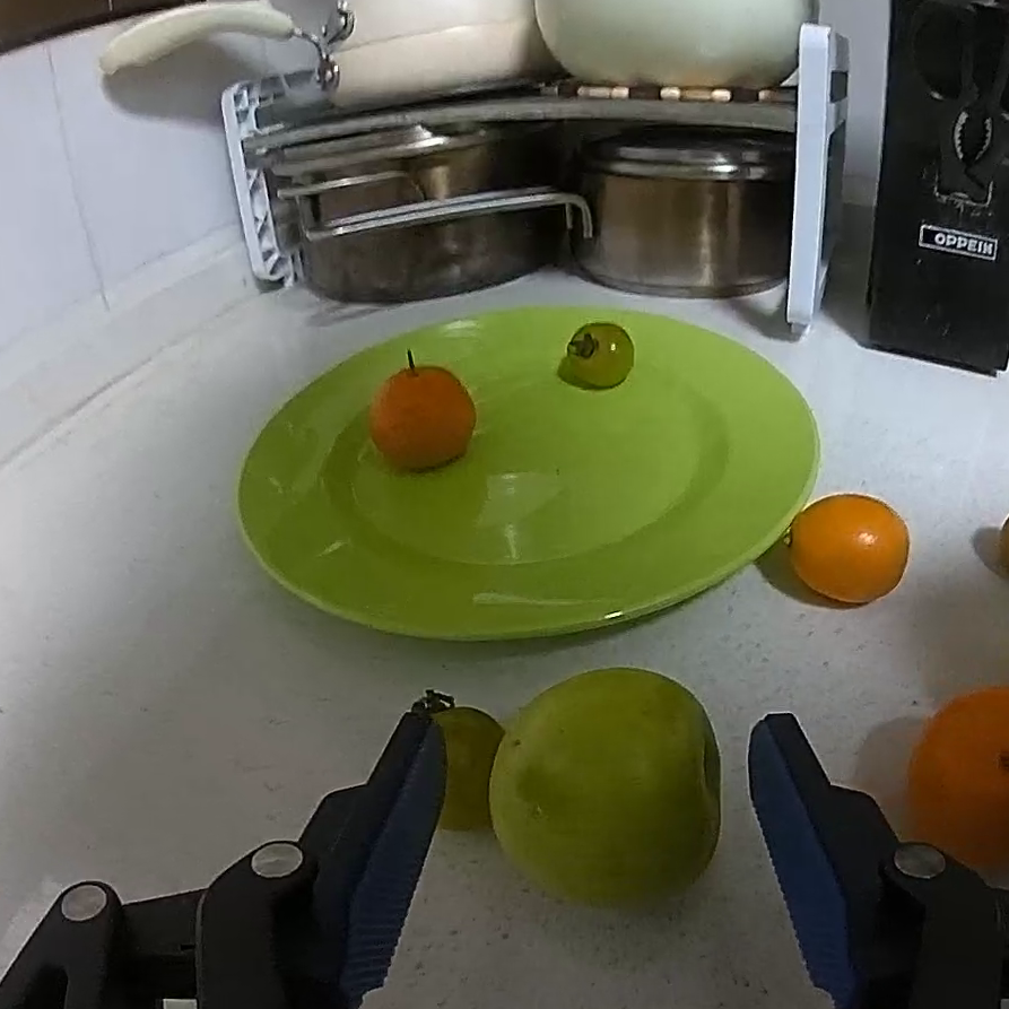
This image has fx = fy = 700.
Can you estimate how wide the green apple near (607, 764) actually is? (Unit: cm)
Approx. 4.4cm

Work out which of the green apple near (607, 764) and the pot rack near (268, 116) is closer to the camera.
The green apple

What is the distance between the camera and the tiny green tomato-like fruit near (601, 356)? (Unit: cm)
Approx. 29.3cm

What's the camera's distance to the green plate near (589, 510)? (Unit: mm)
Approx. 241mm

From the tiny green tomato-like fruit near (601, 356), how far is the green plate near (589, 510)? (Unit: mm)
Approx. 87mm

